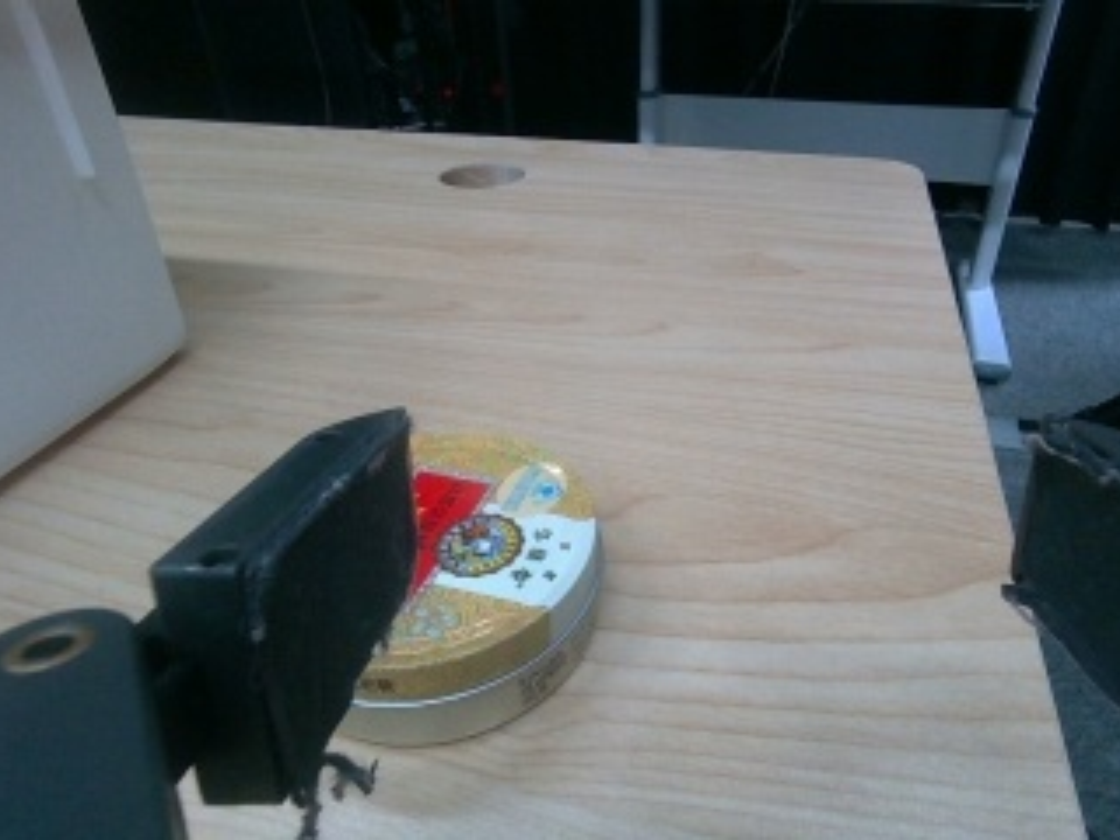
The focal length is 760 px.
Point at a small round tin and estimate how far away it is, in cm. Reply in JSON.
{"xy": [495, 621], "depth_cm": 13.9}
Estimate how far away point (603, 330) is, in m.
0.28
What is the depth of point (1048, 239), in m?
1.86
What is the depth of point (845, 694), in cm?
15.3
